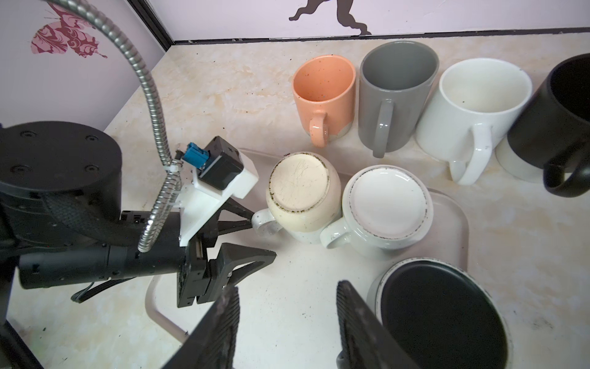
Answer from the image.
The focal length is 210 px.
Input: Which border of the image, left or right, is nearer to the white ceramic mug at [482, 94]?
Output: Right
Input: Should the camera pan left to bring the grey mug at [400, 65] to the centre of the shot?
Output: No
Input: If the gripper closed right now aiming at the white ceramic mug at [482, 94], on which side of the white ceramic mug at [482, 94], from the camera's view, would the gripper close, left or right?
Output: Left
